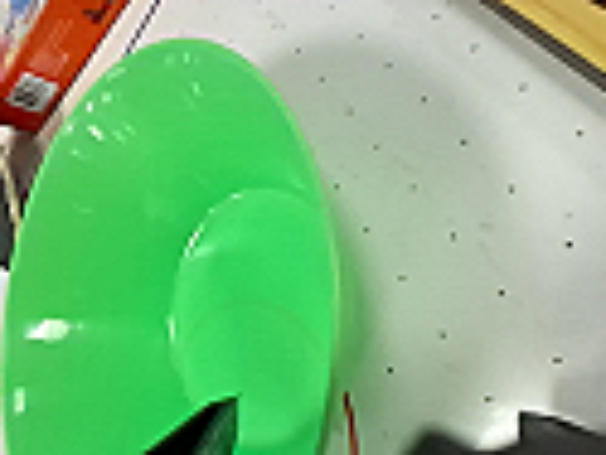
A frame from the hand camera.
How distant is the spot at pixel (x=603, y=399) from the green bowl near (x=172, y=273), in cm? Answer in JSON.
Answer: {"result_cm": 19.5}
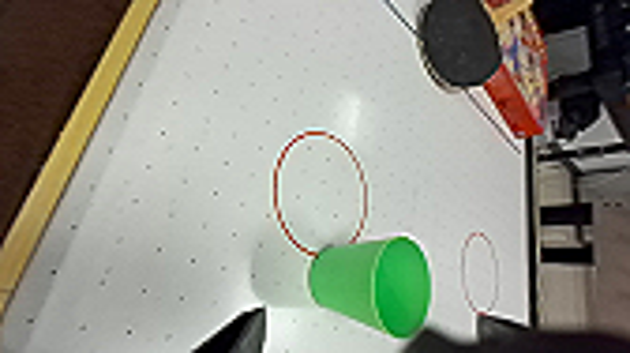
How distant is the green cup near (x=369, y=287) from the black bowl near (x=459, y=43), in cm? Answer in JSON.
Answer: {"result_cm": 42.0}
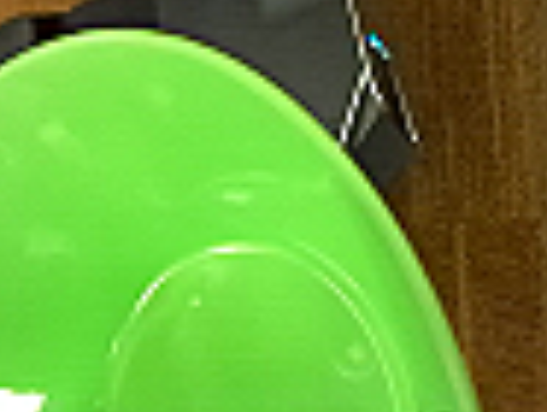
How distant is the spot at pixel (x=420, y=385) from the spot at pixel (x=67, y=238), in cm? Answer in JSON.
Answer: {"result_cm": 13.4}
